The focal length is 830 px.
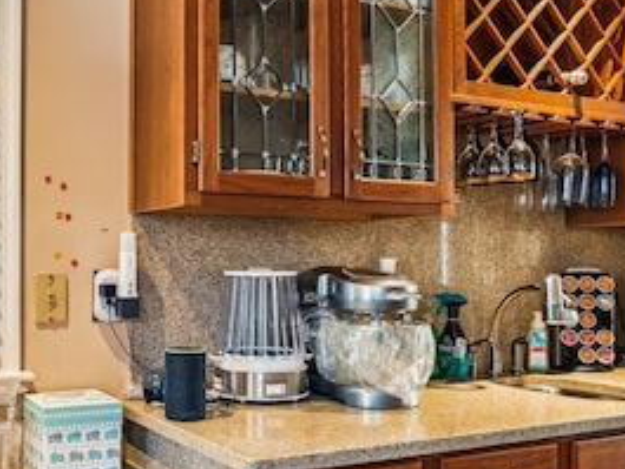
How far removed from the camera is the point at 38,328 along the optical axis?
1.93 metres

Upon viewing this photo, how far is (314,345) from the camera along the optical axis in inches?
87.5

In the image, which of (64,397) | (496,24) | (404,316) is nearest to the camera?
(64,397)

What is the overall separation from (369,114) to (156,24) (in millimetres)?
580

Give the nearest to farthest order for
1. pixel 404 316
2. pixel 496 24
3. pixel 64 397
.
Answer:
pixel 64 397 < pixel 404 316 < pixel 496 24

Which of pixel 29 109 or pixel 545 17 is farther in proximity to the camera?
pixel 545 17

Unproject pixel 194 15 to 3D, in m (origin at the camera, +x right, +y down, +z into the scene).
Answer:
(-0.28, -0.50, 1.94)

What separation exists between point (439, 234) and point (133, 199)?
1082 mm

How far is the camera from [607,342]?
118 inches

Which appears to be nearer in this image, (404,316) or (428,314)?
(404,316)

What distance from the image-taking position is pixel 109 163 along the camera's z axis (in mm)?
2071

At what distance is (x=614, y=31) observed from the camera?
2.89m

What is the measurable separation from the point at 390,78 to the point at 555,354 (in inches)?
47.9

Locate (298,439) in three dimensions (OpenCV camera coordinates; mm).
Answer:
(-31, 417, 1672)

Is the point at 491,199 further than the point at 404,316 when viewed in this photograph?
Yes

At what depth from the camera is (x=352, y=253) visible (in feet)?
8.27

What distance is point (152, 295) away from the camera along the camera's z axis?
2.12m

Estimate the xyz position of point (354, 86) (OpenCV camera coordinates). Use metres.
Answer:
(0.09, -0.36, 2.15)

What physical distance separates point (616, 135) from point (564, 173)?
33cm

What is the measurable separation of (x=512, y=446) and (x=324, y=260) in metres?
0.77

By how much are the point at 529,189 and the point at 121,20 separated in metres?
1.54

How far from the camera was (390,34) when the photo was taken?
2260 millimetres

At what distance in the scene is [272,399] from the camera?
6.69 feet
